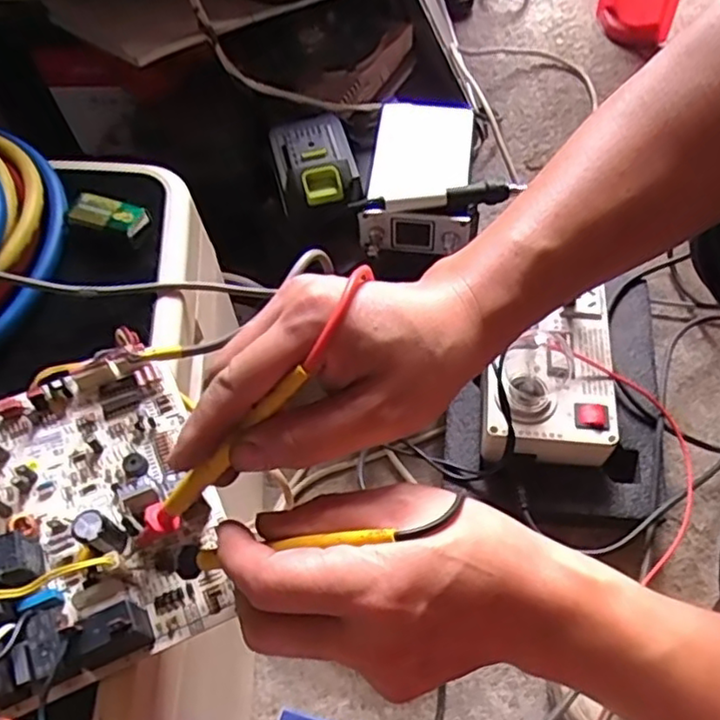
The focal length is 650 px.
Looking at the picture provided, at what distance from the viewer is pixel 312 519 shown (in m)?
0.26

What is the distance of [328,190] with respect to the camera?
0.64m

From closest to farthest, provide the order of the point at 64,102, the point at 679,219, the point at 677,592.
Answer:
the point at 679,219 < the point at 677,592 < the point at 64,102

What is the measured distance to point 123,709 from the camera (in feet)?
0.94

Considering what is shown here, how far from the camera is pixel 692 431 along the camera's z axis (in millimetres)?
659

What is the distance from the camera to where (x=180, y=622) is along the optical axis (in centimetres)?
30.1

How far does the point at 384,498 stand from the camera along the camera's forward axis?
265 mm

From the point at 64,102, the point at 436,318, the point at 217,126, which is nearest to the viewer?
the point at 436,318

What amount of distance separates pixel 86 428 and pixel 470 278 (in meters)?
0.22

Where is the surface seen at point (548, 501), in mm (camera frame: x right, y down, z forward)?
(171, 129, 572)

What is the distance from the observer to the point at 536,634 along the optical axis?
24.6 centimetres

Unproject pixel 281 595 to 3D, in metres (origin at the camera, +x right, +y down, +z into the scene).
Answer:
(-0.029, 0.086, 0.233)

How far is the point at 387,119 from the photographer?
2.302 ft

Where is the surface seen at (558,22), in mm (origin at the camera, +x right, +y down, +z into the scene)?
(308, -513, 1053)

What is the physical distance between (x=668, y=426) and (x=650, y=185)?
384 mm

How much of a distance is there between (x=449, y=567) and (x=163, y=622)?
0.15m

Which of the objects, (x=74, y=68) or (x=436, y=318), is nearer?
(x=436, y=318)

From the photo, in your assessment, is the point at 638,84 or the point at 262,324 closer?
the point at 262,324

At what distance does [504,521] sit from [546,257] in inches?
4.57

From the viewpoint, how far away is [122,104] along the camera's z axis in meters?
0.91

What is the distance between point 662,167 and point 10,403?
13.70 inches

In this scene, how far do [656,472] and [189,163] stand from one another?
1.895 feet

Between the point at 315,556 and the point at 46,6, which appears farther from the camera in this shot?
the point at 46,6
